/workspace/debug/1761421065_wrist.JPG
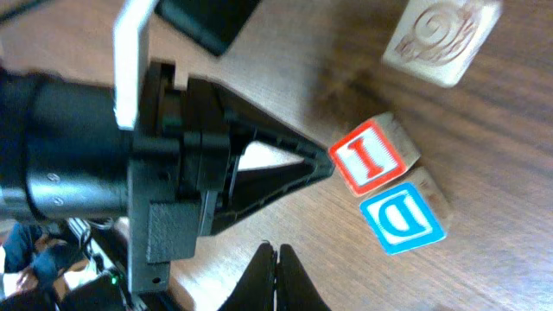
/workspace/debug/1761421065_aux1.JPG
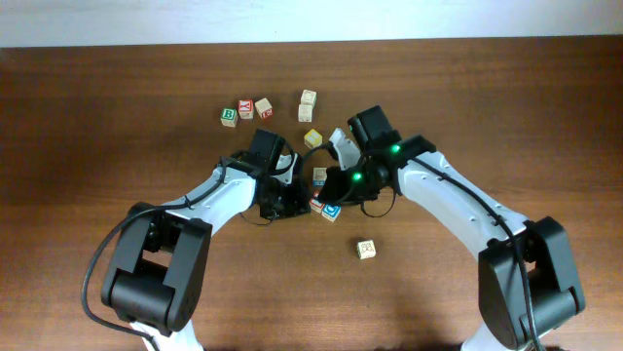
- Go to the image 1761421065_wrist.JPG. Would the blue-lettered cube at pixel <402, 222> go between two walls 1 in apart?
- no
